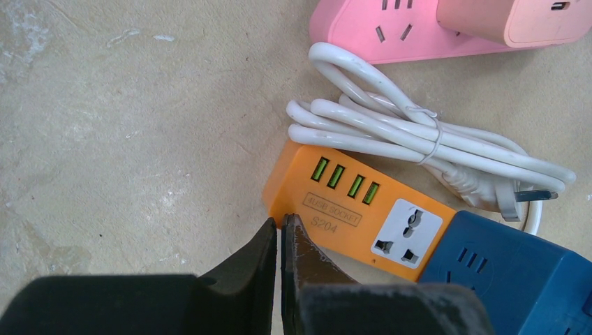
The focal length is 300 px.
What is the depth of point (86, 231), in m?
0.160
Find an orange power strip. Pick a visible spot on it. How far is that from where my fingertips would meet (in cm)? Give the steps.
Where the fingertips would meet: at (284, 219), depth ≈ 14.8 cm
Orange power strip: at (371, 219), depth ≈ 16.0 cm
Forward = object depth - fingertip depth = 16.0 - 14.8 = 1.2 cm
Right of the fingertips ≈ 4.5 cm
Down from the fingertips ≈ 0.2 cm
Distance = √(forward² + right² + down²) = √(1.2² + 4.5² + 0.2²) = 4.7 cm
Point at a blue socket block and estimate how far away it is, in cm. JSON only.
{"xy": [527, 276], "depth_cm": 12.2}
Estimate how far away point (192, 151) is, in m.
0.164
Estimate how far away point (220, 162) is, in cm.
16.8
